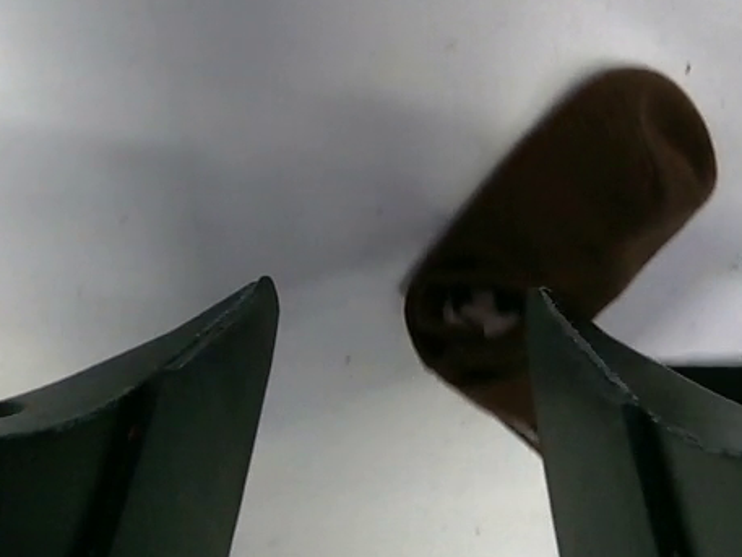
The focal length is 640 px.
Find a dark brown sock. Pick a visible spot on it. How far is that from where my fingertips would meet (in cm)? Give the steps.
Where the fingertips would meet: pixel (399, 299), depth ~ 14.9 cm
Dark brown sock: pixel (612, 171), depth ~ 20.4 cm
Forward = object depth - fingertip depth = 20.4 - 14.9 = 5.5 cm
Right of the fingertips ~ 6.6 cm
Down from the fingertips ~ -3.4 cm
Total distance = sqrt(forward**2 + right**2 + down**2) = sqrt(5.5**2 + 6.6**2 + (-3.4)**2) = 9.2 cm
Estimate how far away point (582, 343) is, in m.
0.106
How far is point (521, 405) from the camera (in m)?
0.210
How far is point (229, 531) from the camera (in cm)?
11.8
